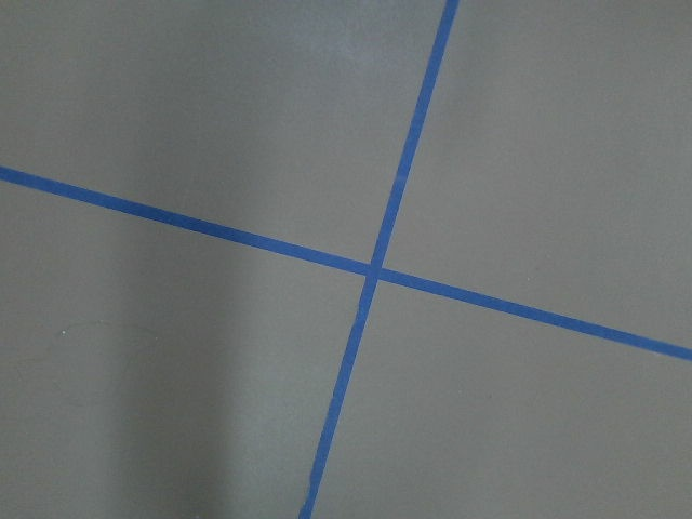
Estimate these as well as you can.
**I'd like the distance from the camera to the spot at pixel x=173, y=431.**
approx. 402 mm

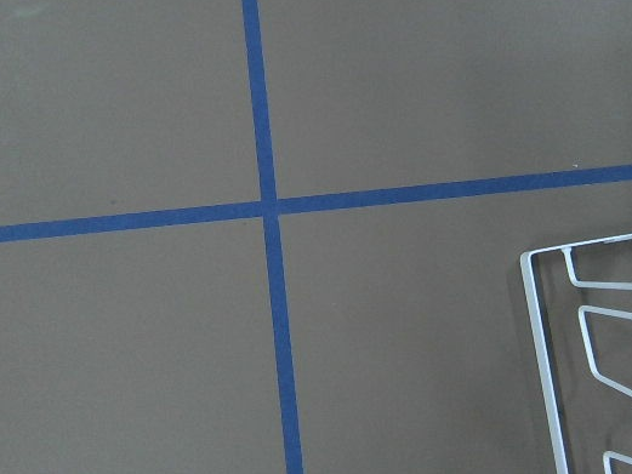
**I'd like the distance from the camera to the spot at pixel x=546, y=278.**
approx. 352 mm

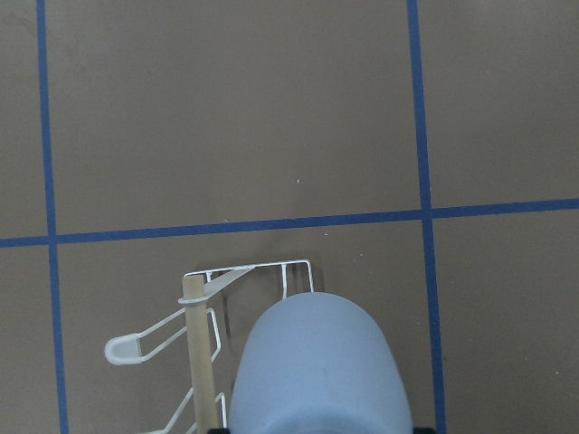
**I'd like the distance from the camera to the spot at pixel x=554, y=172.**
approx. 402 mm

